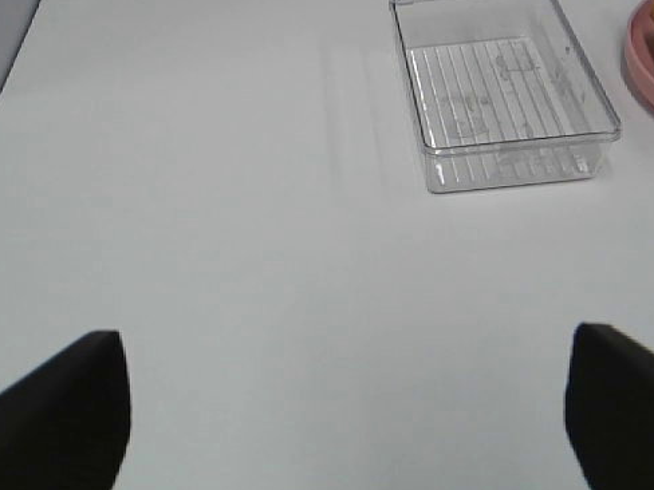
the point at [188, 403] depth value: 0.391 meters
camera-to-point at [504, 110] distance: 0.521 meters
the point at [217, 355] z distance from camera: 0.408 meters
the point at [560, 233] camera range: 0.446 meters
